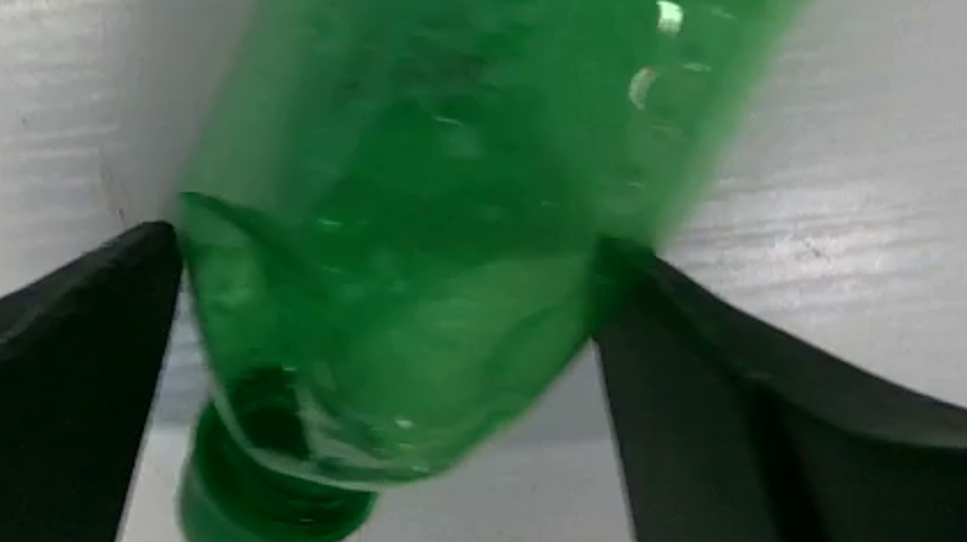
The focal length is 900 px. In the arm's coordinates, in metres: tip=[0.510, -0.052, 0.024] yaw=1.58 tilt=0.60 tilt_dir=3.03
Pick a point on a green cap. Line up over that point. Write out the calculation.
Green cap: pixel (264, 527)
Spot straight below the gripper: (381, 246)
Gap right in the picture ≈ -0.019 m
Gap up in the picture ≈ -0.037 m
Picture right, in the arm's axes = (cos(yaw), sin(yaw)) = (cos(1.58), sin(1.58)) = (-0.009, 1.000)
Picture up, in the arm's axes = (-sin(yaw), cos(yaw)) = (-1.000, -0.009)
Move = gap right × picture right + gap up × picture up = -0.019 × (-0.009, 1.000) + (-0.037) × (-1.000, -0.009) = (0.037, -0.019) m
Goal = tip + move = (0.510, -0.052) + (0.037, -0.019) = (0.547, -0.071) m
Distance to move = √(0.037² + (-0.019)²) = 0.042 m
Lined up before moving (within 0.02 m)? 0.042 ≥ 0.02, so no
